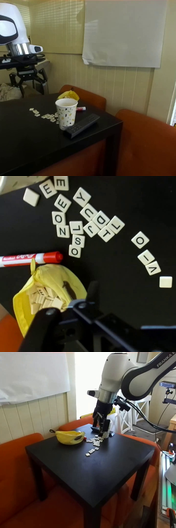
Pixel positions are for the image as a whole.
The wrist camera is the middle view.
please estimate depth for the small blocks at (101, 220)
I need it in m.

0.256

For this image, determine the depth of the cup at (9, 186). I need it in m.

0.158

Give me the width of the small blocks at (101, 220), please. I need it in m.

0.019

